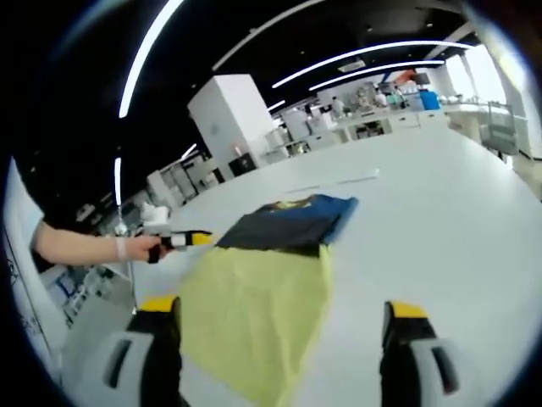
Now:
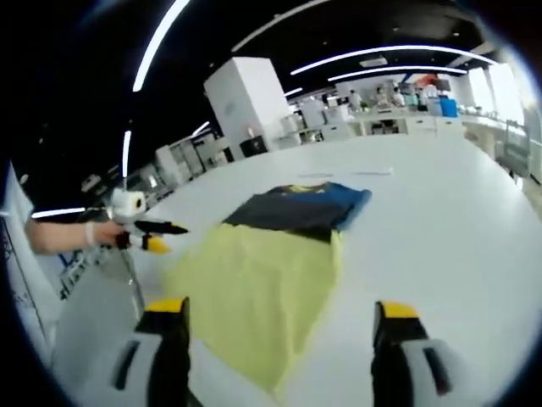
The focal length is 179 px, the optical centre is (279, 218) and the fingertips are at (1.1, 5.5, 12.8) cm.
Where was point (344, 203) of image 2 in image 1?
[330, 215]
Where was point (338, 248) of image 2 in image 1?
[327, 262]
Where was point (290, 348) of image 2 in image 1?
[287, 369]
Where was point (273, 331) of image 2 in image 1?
[270, 354]
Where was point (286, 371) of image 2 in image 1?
[284, 393]
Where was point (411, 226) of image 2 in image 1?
[401, 229]
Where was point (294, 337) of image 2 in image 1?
[290, 358]
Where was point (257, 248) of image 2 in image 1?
[248, 270]
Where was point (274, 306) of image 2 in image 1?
[270, 329]
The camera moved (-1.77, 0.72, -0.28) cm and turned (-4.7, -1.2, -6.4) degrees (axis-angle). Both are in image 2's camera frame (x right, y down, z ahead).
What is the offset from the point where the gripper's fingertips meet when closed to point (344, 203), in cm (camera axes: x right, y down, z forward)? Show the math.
In image 1: (330, 215)
Lens distortion: small
Corrected for the turn = (330, 215) rotated by (4.7, 1.2, 6.4) degrees = (335, 206)
Disparity in x = 335 - 344 = -9 px, too small to triangulate
Depth by eye ≈ 34.1 cm
Right of the camera ≈ 13.0 cm
Down from the camera ≈ -3.0 cm
From the fingertips = (right, down, depth) - fingertips = (13.0, -3.0, 34.1) - (1.1, 5.5, 12.8) = (11.9, -8.5, 21.3) cm
Is that point where the fingertips would close? no
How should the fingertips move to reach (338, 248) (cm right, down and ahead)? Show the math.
In image 1: (327, 262)
Lens distortion: too large to triangulate
Depth by eye ≈ 24.9 cm
Right of the camera ≈ 8.6 cm
Down from the camera ≈ 4.3 cm
From the fingertips = (right, down, depth) - fingertips = (8.6, 4.3, 24.9) - (1.1, 5.5, 12.8) = (7.5, -1.2, 12.1) cm
Is that point where the fingertips would close? no
